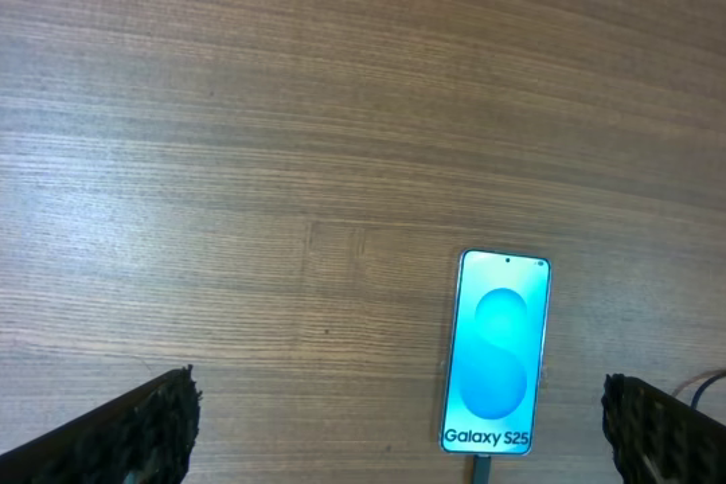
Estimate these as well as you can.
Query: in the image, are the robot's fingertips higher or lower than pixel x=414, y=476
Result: higher
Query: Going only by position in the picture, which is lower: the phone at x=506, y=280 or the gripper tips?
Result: the gripper tips
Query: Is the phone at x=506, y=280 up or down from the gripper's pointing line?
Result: down
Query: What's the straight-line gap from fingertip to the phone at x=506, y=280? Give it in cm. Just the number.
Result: 23.3
